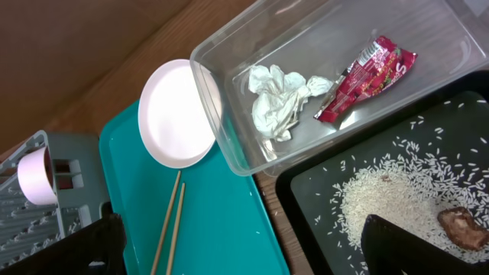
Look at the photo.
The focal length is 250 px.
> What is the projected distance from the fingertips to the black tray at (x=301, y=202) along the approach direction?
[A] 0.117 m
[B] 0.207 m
B
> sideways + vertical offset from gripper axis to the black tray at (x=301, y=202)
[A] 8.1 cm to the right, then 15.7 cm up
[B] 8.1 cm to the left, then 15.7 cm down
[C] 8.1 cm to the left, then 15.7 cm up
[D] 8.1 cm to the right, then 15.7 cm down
D
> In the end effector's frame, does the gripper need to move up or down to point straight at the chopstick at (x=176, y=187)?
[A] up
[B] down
B
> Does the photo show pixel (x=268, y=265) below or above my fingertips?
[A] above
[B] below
B
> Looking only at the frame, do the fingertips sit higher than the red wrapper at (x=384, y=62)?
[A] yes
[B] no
B
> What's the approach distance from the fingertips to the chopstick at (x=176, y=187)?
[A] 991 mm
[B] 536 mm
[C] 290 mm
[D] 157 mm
C
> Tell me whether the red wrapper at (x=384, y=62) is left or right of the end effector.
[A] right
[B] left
A
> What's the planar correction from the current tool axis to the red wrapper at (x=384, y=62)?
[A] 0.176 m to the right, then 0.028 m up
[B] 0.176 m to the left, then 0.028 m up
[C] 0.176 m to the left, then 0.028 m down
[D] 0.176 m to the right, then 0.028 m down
A
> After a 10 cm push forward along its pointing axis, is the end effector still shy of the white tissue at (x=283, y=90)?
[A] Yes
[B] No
A
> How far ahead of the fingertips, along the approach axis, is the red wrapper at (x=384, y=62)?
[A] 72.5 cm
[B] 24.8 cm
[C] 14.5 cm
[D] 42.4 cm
B
